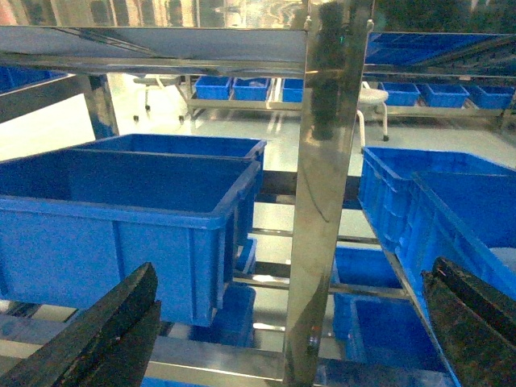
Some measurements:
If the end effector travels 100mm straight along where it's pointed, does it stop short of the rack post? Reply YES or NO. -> YES
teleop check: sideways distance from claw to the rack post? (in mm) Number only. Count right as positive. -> +39
